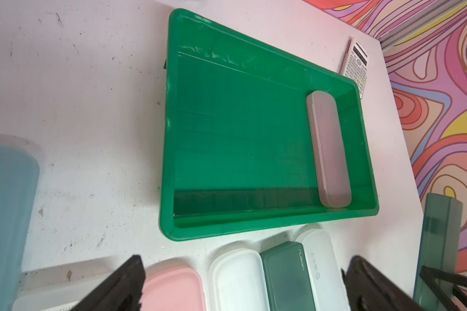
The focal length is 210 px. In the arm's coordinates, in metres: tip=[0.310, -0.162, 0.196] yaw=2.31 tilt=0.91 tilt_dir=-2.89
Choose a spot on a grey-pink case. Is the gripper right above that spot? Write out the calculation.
Grey-pink case: at (328, 150)
Spot straight below the gripper: (163, 238)
Gap right in the picture ≈ 0.276 m
Gap up in the picture ≈ 0.137 m
Picture right, in the arm's axes = (cos(yaw), sin(yaw)) = (cos(2.31), sin(2.31)) = (-0.674, 0.739)
Picture up, in the arm's axes = (-sin(yaw), cos(yaw)) = (-0.739, -0.674)
Move = gap right · picture right + gap up · picture up = 0.276 · (-0.674, 0.739) + 0.137 · (-0.739, -0.674) = (-0.287, 0.112) m
Target = tip + move = (0.310, -0.162) + (-0.287, 0.112) = (0.023, -0.050) m
Length of the move = √((-0.287)² + 0.112²) = 0.308 m
Lined up (within 0.02 m)? 0.308 ≥ 0.02, so no
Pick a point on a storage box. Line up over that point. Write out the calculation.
Storage box: at (268, 224)
Spot straight below the gripper: (163, 238)
Gap right in the picture ≈ 0.107 m
Gap up in the picture ≈ 0.015 m
Picture right, in the arm's axes = (cos(yaw), sin(yaw)) = (cos(2.31), sin(2.31)) = (-0.674, 0.739)
Picture up, in the arm's axes = (-sin(yaw), cos(yaw)) = (-0.739, -0.674)
Move = gap right · picture right + gap up · picture up = 0.107 · (-0.674, 0.739) + 0.015 · (-0.739, -0.674) = (-0.083, 0.069) m
Target = tip + move = (0.310, -0.162) + (-0.083, 0.069) = (0.227, -0.093) m
Length of the move = √((-0.083)² + 0.069²) = 0.108 m
Lined up already (within 0.02 m)? 0.108 ≥ 0.02, so no
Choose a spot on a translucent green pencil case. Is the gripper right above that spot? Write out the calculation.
Translucent green pencil case: at (437, 240)
Spot straight below the gripper: (163, 238)
Gap right in the picture ≈ 0.342 m
Gap up in the picture ≈ -0.008 m
Picture right, in the arm's axes = (cos(yaw), sin(yaw)) = (cos(2.31), sin(2.31)) = (-0.674, 0.739)
Picture up, in the arm's axes = (-sin(yaw), cos(yaw)) = (-0.739, -0.674)
Move = gap right · picture right + gap up · picture up = 0.342 · (-0.674, 0.739) + (-0.008) · (-0.739, -0.674) = (-0.225, 0.258) m
Target = tip + move = (0.310, -0.162) + (-0.225, 0.258) = (0.085, 0.096) m
Length of the move = √((-0.225)² + 0.258²) = 0.342 m
Lined up (within 0.02 m)? 0.342 ≥ 0.02, so no
